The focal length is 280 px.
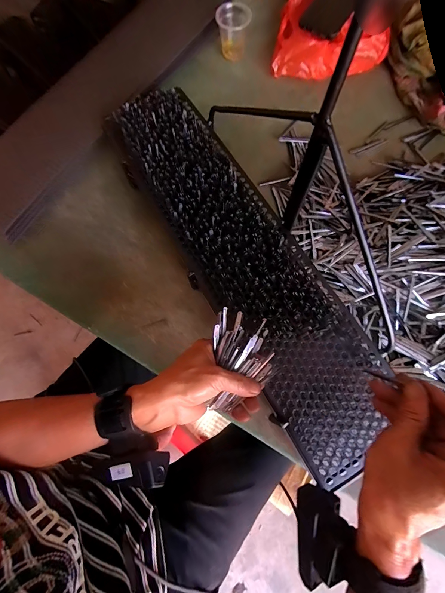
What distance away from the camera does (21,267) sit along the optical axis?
0.44m

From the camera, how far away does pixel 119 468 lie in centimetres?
26.4

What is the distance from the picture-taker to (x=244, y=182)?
417 millimetres

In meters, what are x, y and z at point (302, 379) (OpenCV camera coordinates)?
(0.097, 0.101, 0.342)

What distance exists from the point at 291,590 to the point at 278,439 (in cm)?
77.8

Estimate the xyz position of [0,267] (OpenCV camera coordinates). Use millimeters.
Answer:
(-347, -45, 442)

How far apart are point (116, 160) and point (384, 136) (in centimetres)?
48.8

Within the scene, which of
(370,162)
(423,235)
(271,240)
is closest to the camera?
(271,240)

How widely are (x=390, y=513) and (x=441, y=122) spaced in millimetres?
607

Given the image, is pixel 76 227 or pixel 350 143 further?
pixel 350 143

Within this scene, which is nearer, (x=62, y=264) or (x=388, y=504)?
(x=388, y=504)

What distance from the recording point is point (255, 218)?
38.7cm

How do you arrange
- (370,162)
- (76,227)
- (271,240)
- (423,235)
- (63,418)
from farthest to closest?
(370,162) → (76,227) → (423,235) → (271,240) → (63,418)

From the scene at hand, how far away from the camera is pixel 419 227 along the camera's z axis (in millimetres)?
427

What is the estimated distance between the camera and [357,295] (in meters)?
0.43

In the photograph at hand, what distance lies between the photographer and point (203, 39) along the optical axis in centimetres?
60.6

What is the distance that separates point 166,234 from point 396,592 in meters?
0.47

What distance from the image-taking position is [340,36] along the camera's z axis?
21.40 inches

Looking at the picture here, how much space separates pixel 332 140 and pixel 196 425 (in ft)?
2.83

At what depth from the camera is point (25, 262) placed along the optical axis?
44.2 cm

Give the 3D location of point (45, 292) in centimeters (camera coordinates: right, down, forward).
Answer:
(-27.0, -0.7, 43.1)

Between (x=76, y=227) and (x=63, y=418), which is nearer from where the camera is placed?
(x=63, y=418)

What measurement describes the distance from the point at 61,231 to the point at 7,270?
0.10 meters
